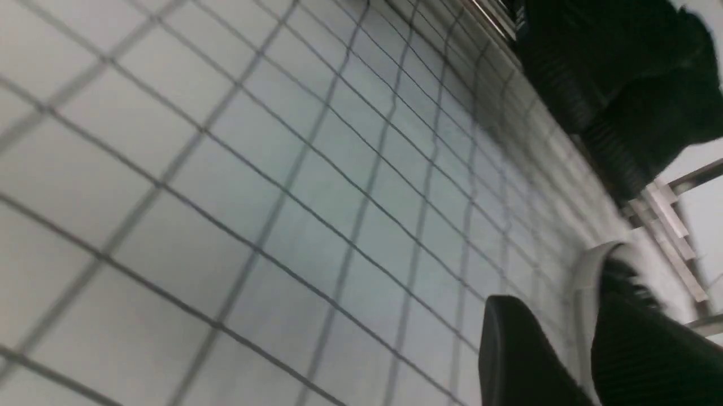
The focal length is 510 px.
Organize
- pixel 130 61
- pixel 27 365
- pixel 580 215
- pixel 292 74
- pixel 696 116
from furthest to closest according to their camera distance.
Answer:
1. pixel 580 215
2. pixel 696 116
3. pixel 292 74
4. pixel 130 61
5. pixel 27 365

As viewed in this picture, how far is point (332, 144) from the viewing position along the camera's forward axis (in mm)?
292

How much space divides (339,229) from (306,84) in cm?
9.5

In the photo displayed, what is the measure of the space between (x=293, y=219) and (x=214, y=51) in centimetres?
9.5

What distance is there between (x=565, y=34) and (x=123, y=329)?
0.350 meters

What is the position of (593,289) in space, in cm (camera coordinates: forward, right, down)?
(45.1, 20.2, 7.1)

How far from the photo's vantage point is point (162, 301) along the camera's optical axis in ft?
0.576

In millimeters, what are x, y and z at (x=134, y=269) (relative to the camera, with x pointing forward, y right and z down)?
(173, -78, 21)

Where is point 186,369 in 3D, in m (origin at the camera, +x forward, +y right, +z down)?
(0.172, -0.060, 0.054)

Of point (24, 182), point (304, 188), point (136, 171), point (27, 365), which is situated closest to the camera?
point (27, 365)

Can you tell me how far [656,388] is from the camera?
96 mm

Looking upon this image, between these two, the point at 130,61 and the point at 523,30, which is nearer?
the point at 130,61

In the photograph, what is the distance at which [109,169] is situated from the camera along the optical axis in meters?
0.184

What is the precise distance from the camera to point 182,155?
21.1cm

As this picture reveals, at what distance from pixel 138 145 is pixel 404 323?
0.156 m

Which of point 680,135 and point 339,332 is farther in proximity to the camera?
point 680,135

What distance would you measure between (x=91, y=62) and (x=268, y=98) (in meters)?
0.088

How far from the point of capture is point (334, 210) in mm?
267

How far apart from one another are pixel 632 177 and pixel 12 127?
40.8cm

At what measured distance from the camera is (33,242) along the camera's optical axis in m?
0.155

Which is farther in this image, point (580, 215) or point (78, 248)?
point (580, 215)

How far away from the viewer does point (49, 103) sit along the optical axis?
0.591ft

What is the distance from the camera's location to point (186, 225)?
19.6 cm
